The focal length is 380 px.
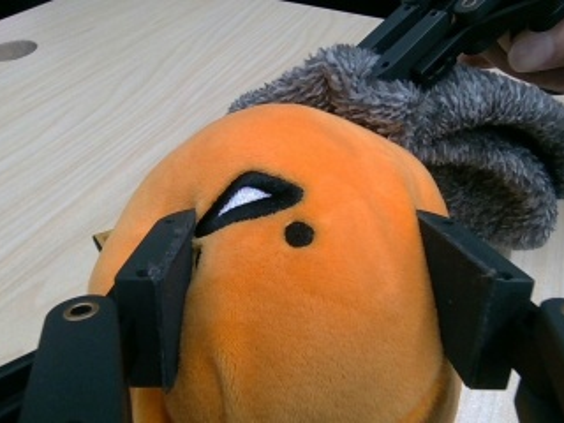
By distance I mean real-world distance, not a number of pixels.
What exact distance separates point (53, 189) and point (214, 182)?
0.635 ft

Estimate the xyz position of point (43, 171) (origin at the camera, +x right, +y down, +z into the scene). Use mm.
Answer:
(-160, -27, 250)

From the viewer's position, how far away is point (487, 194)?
16.2 cm

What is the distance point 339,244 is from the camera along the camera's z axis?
85 mm

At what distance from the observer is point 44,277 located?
19.4 centimetres

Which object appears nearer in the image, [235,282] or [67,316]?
[67,316]

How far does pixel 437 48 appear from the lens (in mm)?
146

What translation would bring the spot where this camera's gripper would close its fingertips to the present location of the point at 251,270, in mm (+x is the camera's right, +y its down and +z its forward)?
(-13, 5, -30)

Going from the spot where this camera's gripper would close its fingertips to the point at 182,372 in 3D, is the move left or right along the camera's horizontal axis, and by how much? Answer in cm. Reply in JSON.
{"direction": "left", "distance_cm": 2.7}

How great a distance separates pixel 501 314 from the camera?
0.07 metres

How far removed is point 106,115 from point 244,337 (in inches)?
10.75

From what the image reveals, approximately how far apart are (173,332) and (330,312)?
3.3cm

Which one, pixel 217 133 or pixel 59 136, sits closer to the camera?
pixel 217 133

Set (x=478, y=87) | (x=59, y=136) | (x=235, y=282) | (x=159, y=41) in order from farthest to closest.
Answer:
(x=159, y=41)
(x=59, y=136)
(x=478, y=87)
(x=235, y=282)

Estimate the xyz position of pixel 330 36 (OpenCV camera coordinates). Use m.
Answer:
(0.050, -0.183, 0.401)

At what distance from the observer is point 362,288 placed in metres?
0.08

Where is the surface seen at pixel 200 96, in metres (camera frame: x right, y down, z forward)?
(-0.069, -0.096, 0.317)

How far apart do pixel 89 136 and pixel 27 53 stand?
177 mm

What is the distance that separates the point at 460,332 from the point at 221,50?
0.36 meters

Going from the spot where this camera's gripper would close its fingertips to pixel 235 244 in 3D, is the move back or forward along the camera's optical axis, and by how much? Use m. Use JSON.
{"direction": "back", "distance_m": 0.027}

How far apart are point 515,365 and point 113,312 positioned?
75mm

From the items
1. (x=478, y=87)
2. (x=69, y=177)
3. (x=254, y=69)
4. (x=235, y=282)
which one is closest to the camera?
(x=235, y=282)

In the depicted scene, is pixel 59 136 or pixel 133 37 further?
pixel 133 37

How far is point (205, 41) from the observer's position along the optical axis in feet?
1.28

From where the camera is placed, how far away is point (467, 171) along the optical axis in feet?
0.51

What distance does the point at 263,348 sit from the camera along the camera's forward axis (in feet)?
0.26

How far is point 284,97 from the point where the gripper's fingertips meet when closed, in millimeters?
65
